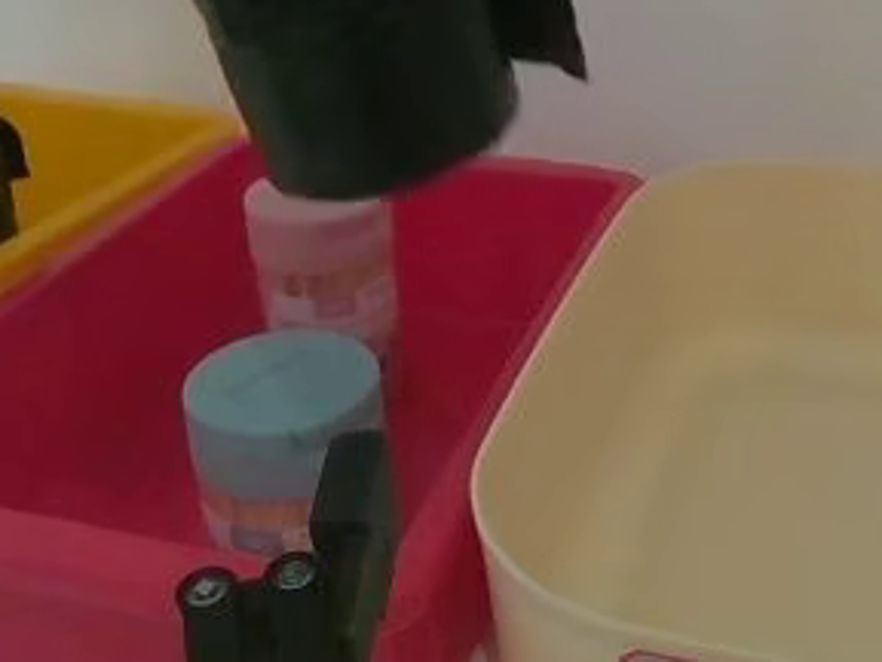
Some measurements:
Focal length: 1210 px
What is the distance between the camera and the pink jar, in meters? 0.395
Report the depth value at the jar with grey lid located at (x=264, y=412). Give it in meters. 0.293
